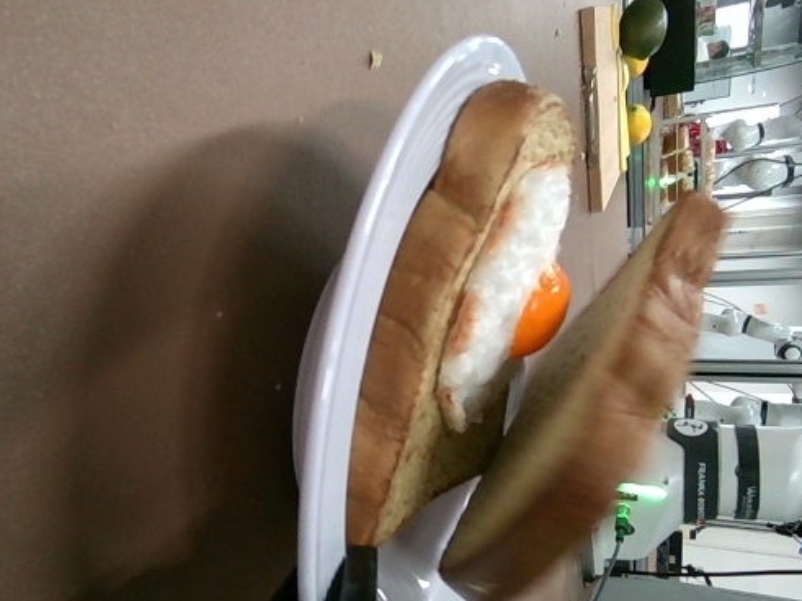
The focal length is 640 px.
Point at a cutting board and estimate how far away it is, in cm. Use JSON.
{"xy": [606, 149], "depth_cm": 84.5}
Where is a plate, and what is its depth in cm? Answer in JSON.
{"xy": [414, 593], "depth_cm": 19.7}
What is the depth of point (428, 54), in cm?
29.3
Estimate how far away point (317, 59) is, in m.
0.203
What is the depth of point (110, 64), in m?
0.130
